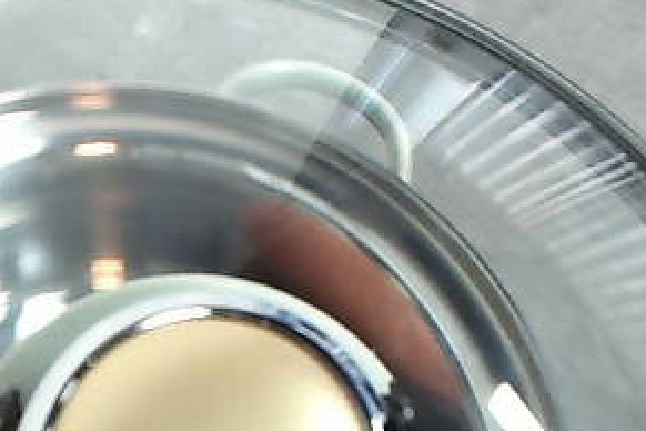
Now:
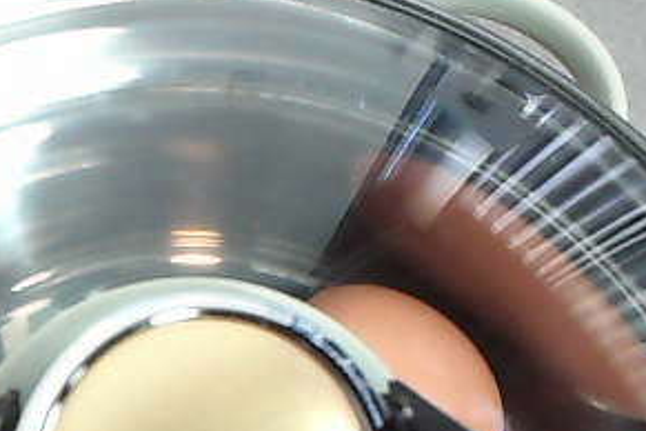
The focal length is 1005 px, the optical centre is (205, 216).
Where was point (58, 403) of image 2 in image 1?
moved
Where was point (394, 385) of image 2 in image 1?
on the gripper
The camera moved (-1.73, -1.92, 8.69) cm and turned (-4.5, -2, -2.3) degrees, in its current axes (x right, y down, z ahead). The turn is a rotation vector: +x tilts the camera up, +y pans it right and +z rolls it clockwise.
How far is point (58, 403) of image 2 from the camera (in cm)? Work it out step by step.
In image 1: it moved, so can't triangulate
Depth ≈ 11.0 cm
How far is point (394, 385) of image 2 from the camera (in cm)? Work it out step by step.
In image 1: it moves with the camera, so can't triangulate
Depth ≈ 12.2 cm
